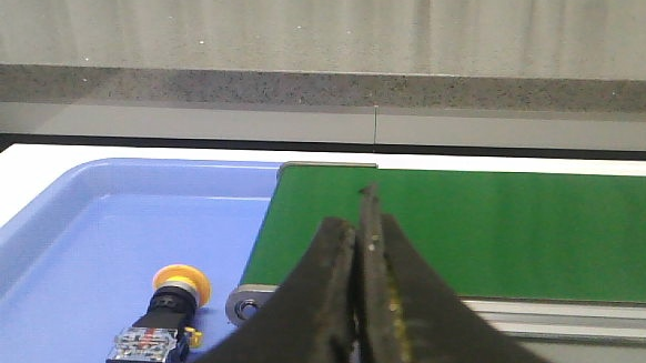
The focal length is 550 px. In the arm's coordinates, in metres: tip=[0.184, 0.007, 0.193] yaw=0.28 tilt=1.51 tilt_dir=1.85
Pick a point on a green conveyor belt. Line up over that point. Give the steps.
Green conveyor belt: pixel (500, 228)
Going straight down, the gripper lands: below the picture
Gap right in the picture ≈ 0.104 m
Gap up in the picture ≈ 0.210 m
Picture right, in the arm's axes = (cos(yaw), sin(yaw)) = (cos(0.28), sin(0.28)) = (0.961, 0.276)
Picture up, in the arm's axes = (-sin(yaw), cos(yaw)) = (-0.276, 0.961)
Move = gap right × picture right + gap up × picture up = 0.104 × (0.961, 0.276) + 0.210 × (-0.276, 0.961) = (0.042, 0.231) m
Goal = tip + move = (0.184, 0.007) + (0.042, 0.231) = (0.226, 0.238) m
Length of the move = √(0.042² + 0.231²) = 0.235 m
Lined up to begin with (within 0.02 m)? 0.235 ≥ 0.02, so no
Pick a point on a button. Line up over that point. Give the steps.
Button: pixel (160, 324)
Going straight down, the gripper lands: below the picture
Gap right in the picture ≈ -0.106 m
Gap up in the picture ≈ 0.159 m
Picture right, in the arm's axes = (cos(yaw), sin(yaw)) = (cos(0.28), sin(0.28)) = (0.961, 0.276)
Picture up, in the arm's axes = (-sin(yaw), cos(yaw)) = (-0.276, 0.961)
Move = gap right × picture right + gap up × picture up = -0.106 × (0.961, 0.276) + 0.159 × (-0.276, 0.961) = (-0.146, 0.124) m
Goal = tip + move = (0.184, 0.007) + (-0.146, 0.124) = (0.038, 0.131) m
Length of the move = √((-0.146)² + 0.124²) = 0.192 m
Lined up to begin with (within 0.02 m)? 0.192 ≥ 0.02, so no
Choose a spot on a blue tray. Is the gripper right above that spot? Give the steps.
Blue tray: pixel (67, 215)
Going straight down, the gripper lands: below the picture
Gap right in the picture ≈ -0.232 m
Gap up in the picture ≈ 0.308 m
Picture right, in the arm's axes = (cos(yaw), sin(yaw)) = (cos(0.28), sin(0.28)) = (0.961, 0.276)
Picture up, in the arm's axes = (-sin(yaw), cos(yaw)) = (-0.276, 0.961)
Move = gap right × picture right + gap up × picture up = -0.232 × (0.961, 0.276) + 0.308 × (-0.276, 0.961) = (-0.308, 0.232) m
Goal = tip + move = (0.184, 0.007) + (-0.308, 0.232) = (-0.124, 0.239) m
Length of the move = √((-0.308)² + 0.232²) = 0.386 m
Lined up (within 0.02 m)? 0.386 ≥ 0.02, so no
